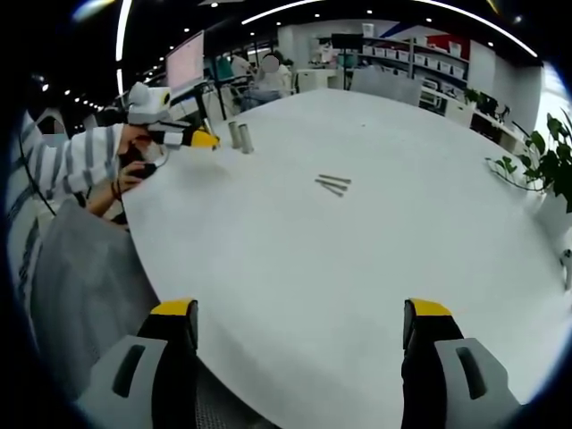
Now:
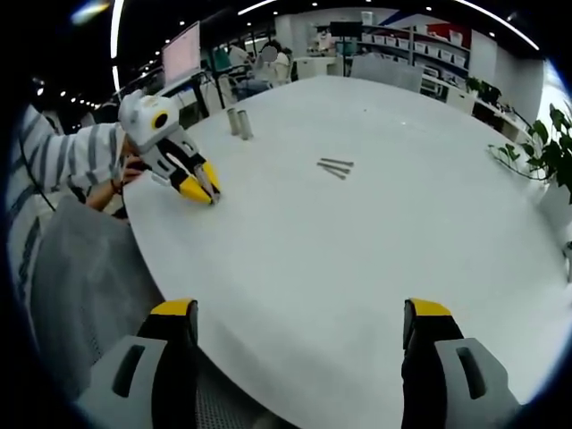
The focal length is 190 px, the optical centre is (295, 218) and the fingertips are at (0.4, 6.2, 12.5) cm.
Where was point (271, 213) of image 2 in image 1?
[269, 227]
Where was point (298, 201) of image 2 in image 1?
[296, 217]
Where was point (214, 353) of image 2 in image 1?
[211, 360]
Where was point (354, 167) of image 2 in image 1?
[351, 184]
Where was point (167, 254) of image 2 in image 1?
[165, 261]
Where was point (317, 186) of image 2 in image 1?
[315, 202]
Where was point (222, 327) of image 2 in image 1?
[222, 329]
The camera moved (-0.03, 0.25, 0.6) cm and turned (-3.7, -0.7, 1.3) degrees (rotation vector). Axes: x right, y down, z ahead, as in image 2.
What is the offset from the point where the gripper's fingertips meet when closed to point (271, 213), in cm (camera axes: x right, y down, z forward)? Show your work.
Same point in image 1: (269, 227)
Lens distortion: small
With the camera's turn undone = (269, 227) rotated by (3.7, 0.7, -1.3) degrees = (271, 215)
Parallax in y = 215 - 213 = 2 px, too small to triangulate
Estimated depth: about 23.4 cm
Right of the camera = (x - centre x) * depth / focal length = (271 - 295) * 23.4 / 190 = -3.0 cm
Down from the camera = (y - centre y) * depth / focal length = (213 - 218) * 23.4 / 190 = -0.6 cm
From the fingertips = (right, down, depth) - fingertips = (-3.0, -0.6, 23.4) - (0.4, 6.2, 12.5) = (-3.4, -6.8, 10.9) cm
Between the fingers? no
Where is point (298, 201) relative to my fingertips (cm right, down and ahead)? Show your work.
Same point in image 1: (296, 217)
Lens distortion: small
With the camera's turn undone = (296, 217) rotated by (3.7, 0.7, -1.3) degrees = (298, 205)
Parallax in y = 205 - 201 = 4 px, too small to triangulate
Estimated depth: about 24.1 cm
Right of the camera = (x - centre x) * depth / focal length = (298 - 295) * 24.1 / 190 = 0.4 cm
Down from the camera = (y - centre y) * depth / focal length = (201 - 218) * 24.1 / 190 = -2.2 cm
From the fingertips = (right, down, depth) - fingertips = (0.4, -2.2, 24.1) - (0.4, 6.2, 12.5) = (0.0, -8.4, 11.6) cm
Between the fingers? no
